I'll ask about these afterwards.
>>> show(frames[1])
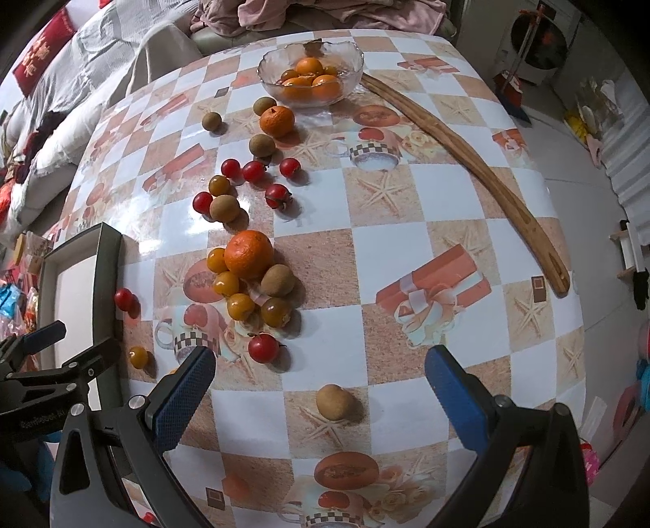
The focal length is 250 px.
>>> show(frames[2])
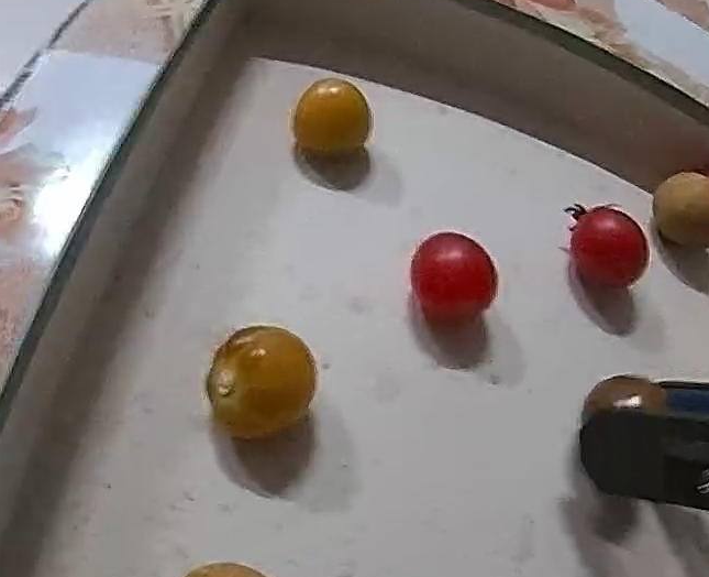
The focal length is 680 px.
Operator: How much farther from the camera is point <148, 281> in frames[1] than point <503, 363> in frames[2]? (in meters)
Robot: 0.045 m.
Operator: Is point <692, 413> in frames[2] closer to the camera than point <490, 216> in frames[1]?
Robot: Yes.
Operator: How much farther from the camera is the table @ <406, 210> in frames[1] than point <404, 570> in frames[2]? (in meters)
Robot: 0.067 m.
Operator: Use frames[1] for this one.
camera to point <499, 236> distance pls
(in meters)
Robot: 0.190 m.
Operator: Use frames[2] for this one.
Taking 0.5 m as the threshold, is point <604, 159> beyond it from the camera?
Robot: No.
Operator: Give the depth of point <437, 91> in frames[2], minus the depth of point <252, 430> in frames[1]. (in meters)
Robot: 0.047 m.
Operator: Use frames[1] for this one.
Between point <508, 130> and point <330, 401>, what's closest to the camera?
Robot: Point <330, 401>.
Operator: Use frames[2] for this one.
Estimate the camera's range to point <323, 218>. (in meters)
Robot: 0.182 m.
